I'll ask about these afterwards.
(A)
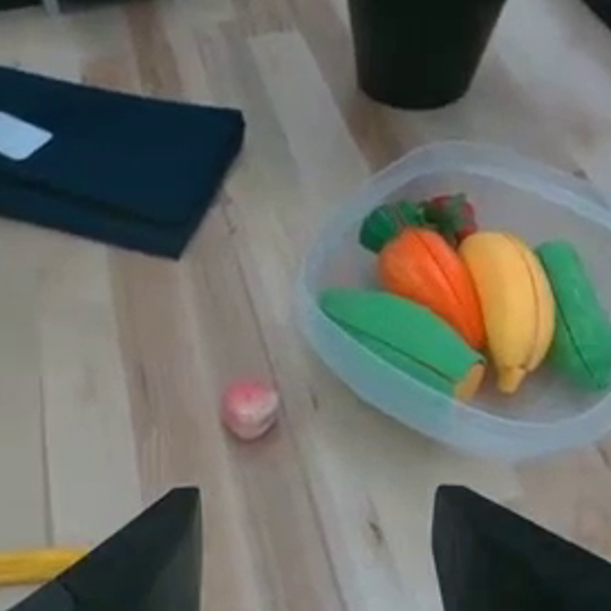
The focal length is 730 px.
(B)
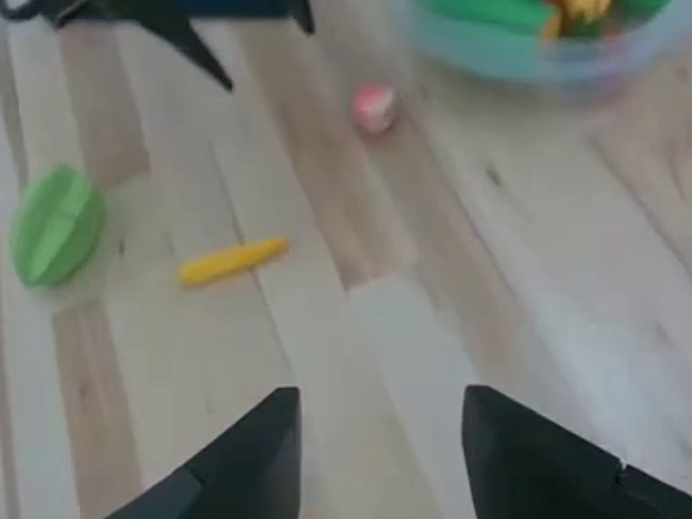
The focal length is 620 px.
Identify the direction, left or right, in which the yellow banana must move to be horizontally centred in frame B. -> Right.
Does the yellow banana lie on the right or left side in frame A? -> Right.
